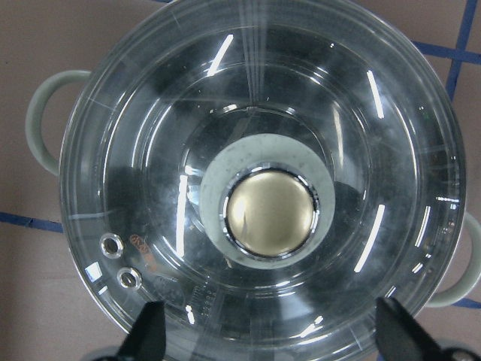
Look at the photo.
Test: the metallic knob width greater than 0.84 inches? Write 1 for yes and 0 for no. 1
